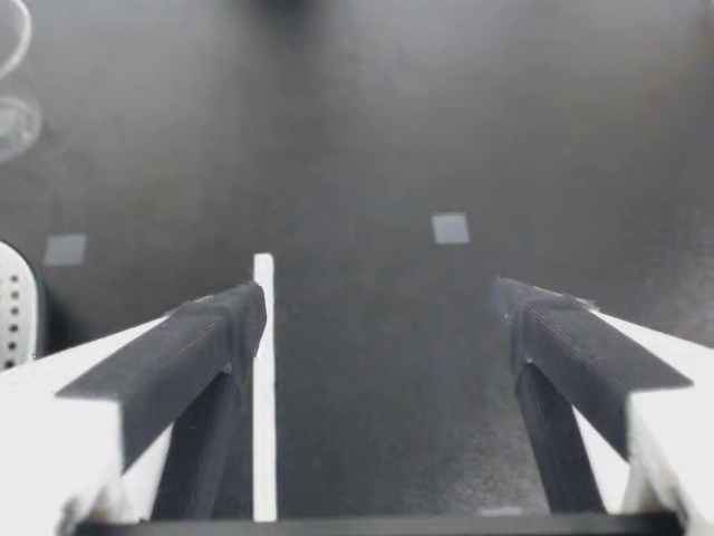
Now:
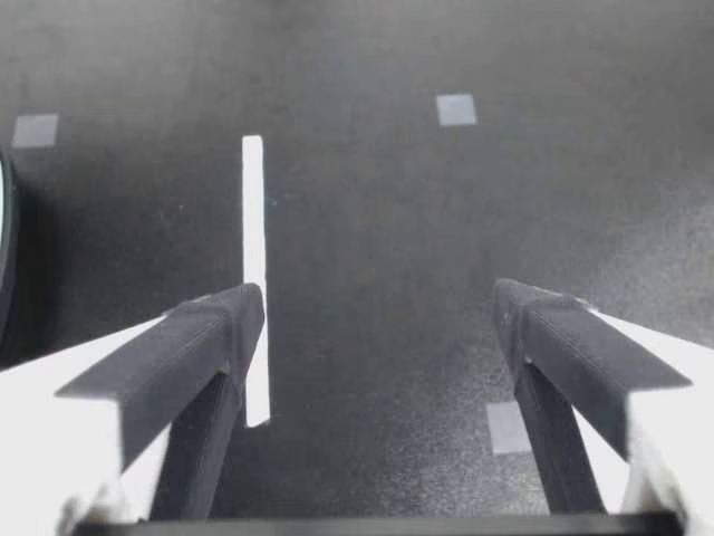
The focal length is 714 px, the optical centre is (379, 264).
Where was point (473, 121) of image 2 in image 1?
[466, 238]
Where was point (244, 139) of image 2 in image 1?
[256, 256]
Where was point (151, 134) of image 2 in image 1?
[170, 252]
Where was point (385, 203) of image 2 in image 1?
[385, 316]
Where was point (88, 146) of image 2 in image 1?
[113, 264]
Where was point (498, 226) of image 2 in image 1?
[490, 337]
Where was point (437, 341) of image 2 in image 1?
[435, 448]
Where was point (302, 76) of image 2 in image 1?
[310, 198]
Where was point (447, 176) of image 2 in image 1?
[443, 291]
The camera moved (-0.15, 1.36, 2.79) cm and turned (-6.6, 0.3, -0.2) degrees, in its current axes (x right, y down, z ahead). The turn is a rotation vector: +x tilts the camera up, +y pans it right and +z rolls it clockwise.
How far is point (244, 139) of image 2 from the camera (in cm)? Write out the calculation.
Match in image 1: (256, 256)
Lens distortion: small
With the camera's turn undone = (256, 256) rotated by (6.6, -0.3, 0.2) degrees = (251, 173)
Parallax in y = 173 - 139 = 34 px
Pixels from centre = 173 - 264 = -91 px
Depth = (focal length * move down - pixels from centre * move ahead) / parallax = (714 * 1.36 - (-91) * 2.79) / 34 = (971.04 - (-253.89)) / 34 = 1224.93 / 34 = 36.0 cm
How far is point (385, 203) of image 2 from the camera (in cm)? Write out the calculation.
Match in image 1: (385, 316)
Lens distortion: small
With the camera's turn undone = (385, 316) rotated by (6.6, -0.3, 0.2) degrees = (381, 234)
Parallax in y = 234 - 203 = 31 px
Pixels from centre = 234 - 264 = -30 px
Depth = (focal length * move down - pixels from centre * move ahead) / parallax = (714 * 1.36 - (-30) * 2.79) / 31 = (971.04 - (-83.7)) / 31 = 1054.74 / 31 = 34.0 cm
